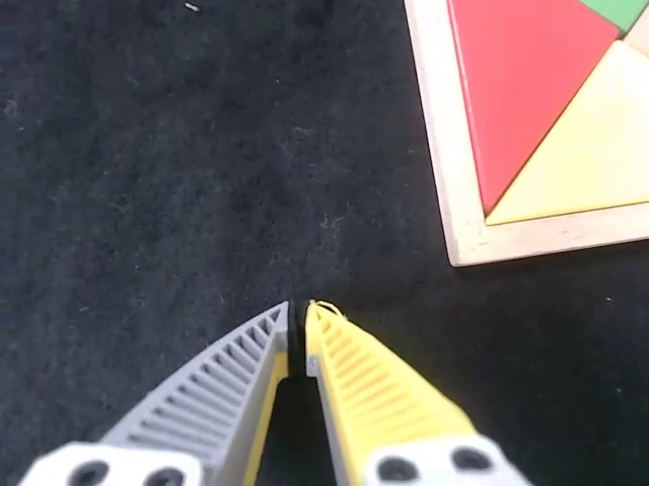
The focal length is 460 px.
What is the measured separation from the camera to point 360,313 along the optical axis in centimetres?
13.6

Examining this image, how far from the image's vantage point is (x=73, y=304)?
13.8cm

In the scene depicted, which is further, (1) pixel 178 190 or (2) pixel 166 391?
(1) pixel 178 190

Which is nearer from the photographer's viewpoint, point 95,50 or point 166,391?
point 166,391

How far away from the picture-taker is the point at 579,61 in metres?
0.137

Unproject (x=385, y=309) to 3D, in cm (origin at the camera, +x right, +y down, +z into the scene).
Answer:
(2.1, 2.1, 13.6)

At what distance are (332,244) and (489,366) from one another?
0.057m

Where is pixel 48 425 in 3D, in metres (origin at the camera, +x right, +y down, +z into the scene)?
(-0.077, 0.055, 0.134)

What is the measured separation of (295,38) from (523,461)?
142 millimetres

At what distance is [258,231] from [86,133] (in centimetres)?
6.1

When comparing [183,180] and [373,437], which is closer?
[373,437]

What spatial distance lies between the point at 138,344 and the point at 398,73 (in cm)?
11.3

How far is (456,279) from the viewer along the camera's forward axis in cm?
13.6

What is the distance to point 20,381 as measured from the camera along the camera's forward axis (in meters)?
0.136

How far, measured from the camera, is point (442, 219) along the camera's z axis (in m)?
0.138

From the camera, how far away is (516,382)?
5.24 inches

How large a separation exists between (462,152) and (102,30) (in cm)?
11.8

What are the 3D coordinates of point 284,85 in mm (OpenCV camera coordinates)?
(-9, -47, 144)

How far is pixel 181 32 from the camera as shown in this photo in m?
0.146

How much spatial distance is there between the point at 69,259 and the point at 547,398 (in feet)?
0.477

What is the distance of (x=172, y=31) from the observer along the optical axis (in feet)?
0.478
